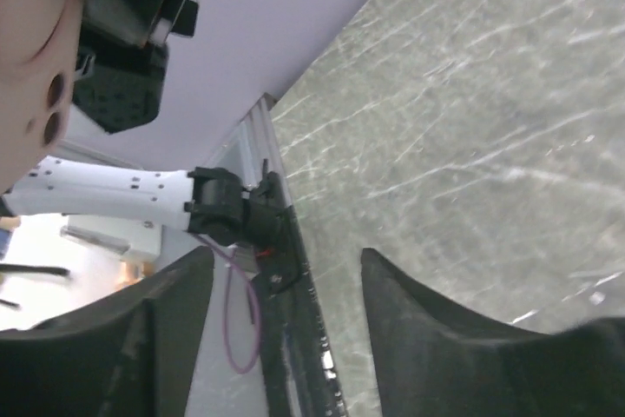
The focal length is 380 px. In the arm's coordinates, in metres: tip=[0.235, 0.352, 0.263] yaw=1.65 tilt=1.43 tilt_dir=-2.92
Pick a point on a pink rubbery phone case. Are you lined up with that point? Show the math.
Pink rubbery phone case: pixel (0, 43)
Where the gripper would land if it went straight down: (521, 333)
Gap right in the picture ≈ 0.007 m (measured parallel to the ground, though from here the point appears left of the landing spot)
Gap up in the picture ≈ 0.027 m
Picture right, in the arm's axes = (cos(yaw), sin(yaw)) = (cos(1.65), sin(1.65)) = (-0.079, 0.997)
Picture up, in the arm's axes = (-sin(yaw), cos(yaw)) = (-0.997, -0.079)
Move = gap right · picture right + gap up · picture up = 0.007 · (-0.079, 0.997) + 0.027 · (-0.997, -0.079) = (-0.027, 0.005) m
Target = tip + move = (0.235, 0.352) + (-0.027, 0.005) = (0.208, 0.357) m
Length of the move = √((-0.027)² + 0.005²) = 0.027 m
Lined up (within 0.02 m)? 0.027 ≥ 0.02, so no
